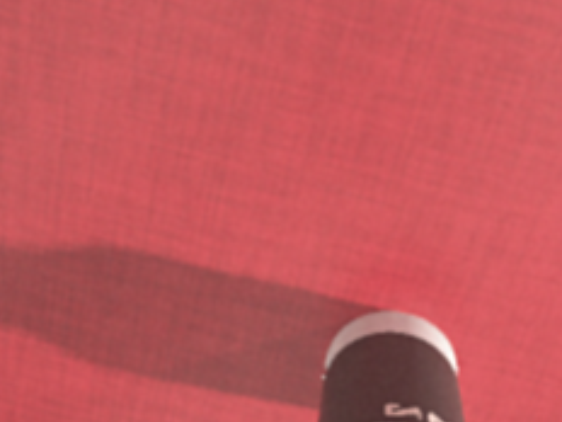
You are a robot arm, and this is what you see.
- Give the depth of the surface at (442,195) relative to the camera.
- 247mm.
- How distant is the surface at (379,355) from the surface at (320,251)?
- 43mm.
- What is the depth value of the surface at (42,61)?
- 250mm.
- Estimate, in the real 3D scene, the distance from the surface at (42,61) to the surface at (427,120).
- 124mm.
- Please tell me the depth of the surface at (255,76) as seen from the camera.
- 243mm.
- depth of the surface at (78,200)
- 264mm.
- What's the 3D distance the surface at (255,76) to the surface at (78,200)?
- 76mm.
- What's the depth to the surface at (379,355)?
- 235mm.
